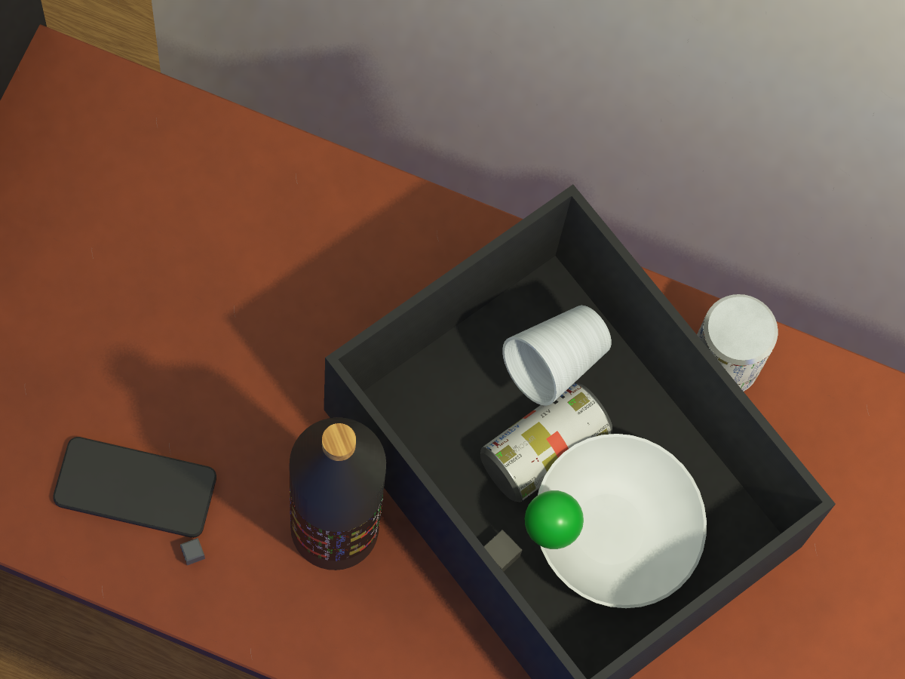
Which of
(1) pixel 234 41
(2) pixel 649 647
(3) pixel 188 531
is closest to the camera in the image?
(2) pixel 649 647

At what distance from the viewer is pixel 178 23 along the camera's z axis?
10.469ft

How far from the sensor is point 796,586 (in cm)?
250.0

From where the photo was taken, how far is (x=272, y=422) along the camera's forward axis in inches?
99.34

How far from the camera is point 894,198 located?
2838mm

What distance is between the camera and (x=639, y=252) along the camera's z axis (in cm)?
327.6

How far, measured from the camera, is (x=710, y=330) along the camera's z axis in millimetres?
2464

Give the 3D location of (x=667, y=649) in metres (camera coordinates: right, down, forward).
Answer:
(0.212, 0.306, 2.471)

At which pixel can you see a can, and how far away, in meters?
(543, 440), 2.461 meters

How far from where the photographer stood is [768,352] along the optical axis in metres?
2.463

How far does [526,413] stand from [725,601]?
27.9cm

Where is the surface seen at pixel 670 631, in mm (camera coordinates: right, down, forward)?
(202, 270, 2319)

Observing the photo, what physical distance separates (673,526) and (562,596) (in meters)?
0.131

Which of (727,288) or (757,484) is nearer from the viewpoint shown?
(757,484)

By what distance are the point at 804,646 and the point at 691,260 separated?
2.801 ft

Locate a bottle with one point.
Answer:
(336, 493)

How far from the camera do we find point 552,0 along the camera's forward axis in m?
2.731

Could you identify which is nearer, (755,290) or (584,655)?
(584,655)

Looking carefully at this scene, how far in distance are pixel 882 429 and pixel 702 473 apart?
194 millimetres
